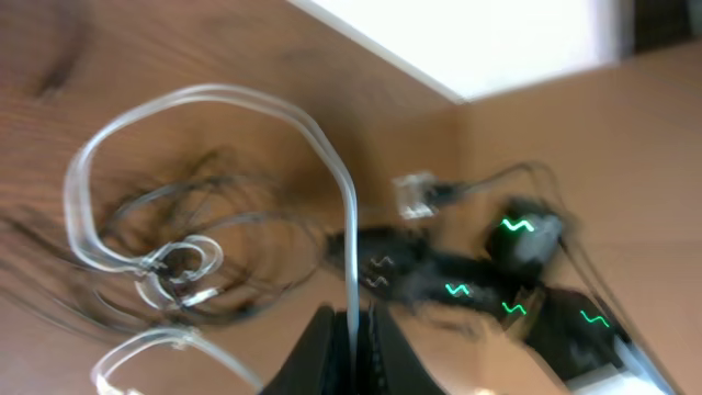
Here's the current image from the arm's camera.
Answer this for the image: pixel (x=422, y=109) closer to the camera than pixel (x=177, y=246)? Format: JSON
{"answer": false}
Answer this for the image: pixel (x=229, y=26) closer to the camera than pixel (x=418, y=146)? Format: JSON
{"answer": true}
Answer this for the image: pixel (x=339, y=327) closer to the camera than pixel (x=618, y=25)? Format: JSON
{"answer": true}
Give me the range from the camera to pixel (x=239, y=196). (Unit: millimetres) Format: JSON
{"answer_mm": 413}
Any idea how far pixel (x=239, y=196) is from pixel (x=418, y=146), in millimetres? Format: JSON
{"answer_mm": 492}
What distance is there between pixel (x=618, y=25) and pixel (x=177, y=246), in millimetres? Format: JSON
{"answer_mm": 880}
